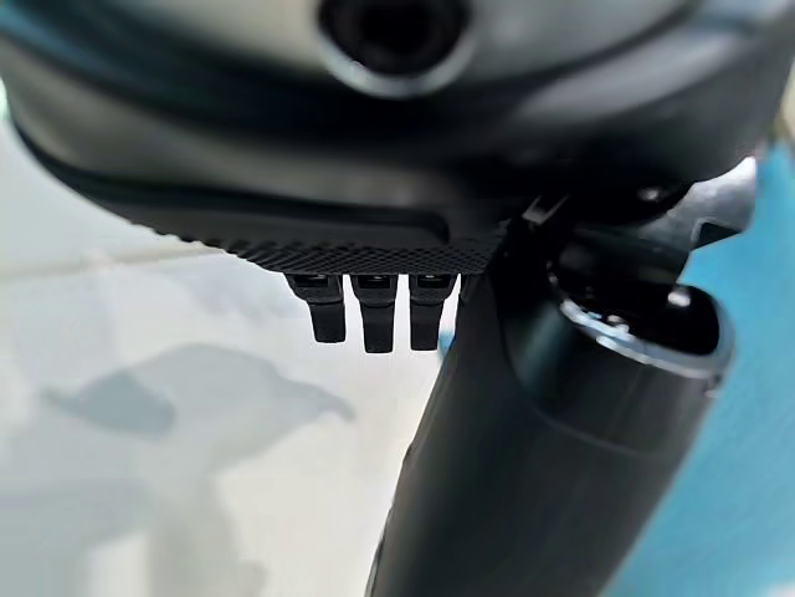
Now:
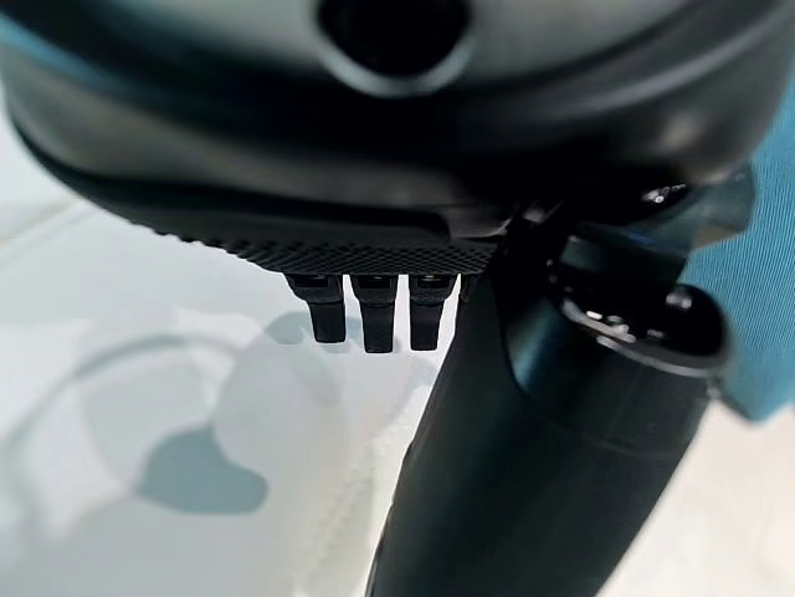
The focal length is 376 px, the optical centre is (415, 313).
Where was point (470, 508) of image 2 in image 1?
on the gripper
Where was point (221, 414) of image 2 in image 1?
[100, 507]
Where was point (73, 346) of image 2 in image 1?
out of view
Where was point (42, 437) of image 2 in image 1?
out of view
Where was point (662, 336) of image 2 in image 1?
on the gripper
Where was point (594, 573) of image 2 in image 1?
on the gripper
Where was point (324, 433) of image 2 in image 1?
[199, 550]
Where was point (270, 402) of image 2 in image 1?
[156, 503]
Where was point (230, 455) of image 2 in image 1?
[91, 555]
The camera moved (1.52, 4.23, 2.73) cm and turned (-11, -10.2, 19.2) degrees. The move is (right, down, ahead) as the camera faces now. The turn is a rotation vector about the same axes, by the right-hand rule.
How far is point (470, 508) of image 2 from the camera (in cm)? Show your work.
Same point in image 1: it moves with the camera, so can't triangulate
Estimated depth ≈ 7.0 cm
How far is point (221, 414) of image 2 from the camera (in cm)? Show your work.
Same point in image 1: (100, 507)
Lens distortion: small
With the camera's turn undone = (100, 507) rotated by (11, 10.2, -19.2) degrees = (273, 474)
Parallax in y = 474 - 414 = 60 px
Pixels from centre = 474 - 313 = 161 px
Depth = (focal length · move down - pixels from centre · move ahead) / parallax = (376 · 4.23 - 161 · 2.73) / 60 = (1590.48 - 439.53) / 60 = 1150.95 / 60 = 19.2 cm
